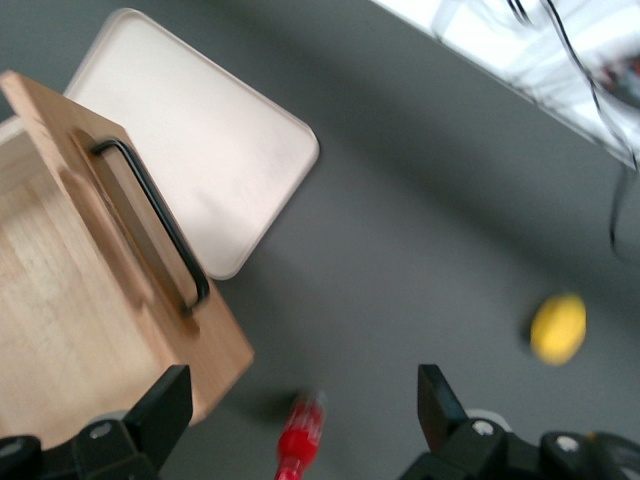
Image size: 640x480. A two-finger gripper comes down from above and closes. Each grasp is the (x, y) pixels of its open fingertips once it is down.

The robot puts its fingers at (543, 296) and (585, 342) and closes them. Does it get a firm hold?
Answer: Yes

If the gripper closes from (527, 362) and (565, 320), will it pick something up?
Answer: No

